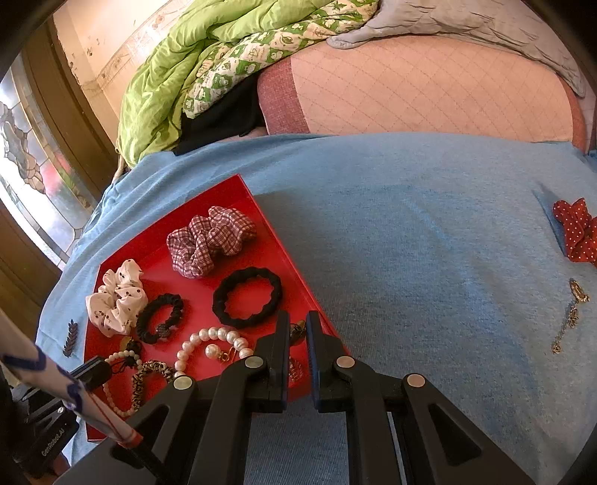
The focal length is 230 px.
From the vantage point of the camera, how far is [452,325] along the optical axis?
0.117 meters

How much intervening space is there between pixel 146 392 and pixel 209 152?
0.401 metres

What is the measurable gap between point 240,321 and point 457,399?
0.506 ft

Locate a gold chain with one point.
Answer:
(569, 317)

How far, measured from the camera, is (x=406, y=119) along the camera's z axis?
1.012 feet

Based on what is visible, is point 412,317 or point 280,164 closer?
point 412,317

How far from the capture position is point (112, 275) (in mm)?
205

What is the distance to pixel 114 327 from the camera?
17.3 centimetres

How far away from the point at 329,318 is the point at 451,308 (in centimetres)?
8.6

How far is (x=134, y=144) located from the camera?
1.392ft

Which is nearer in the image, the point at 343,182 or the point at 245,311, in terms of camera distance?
the point at 245,311

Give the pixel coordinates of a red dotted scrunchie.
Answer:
[576,232]

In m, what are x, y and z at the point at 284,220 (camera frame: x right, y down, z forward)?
(-0.010, -0.038, 0.231)

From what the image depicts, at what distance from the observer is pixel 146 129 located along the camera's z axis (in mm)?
405

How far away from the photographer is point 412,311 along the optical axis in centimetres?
13.4

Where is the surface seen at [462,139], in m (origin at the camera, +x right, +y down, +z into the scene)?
(0.260, -0.183, 0.249)

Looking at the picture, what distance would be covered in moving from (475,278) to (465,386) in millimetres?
78

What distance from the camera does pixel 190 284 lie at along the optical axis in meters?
0.206

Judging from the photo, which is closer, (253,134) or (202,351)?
(202,351)
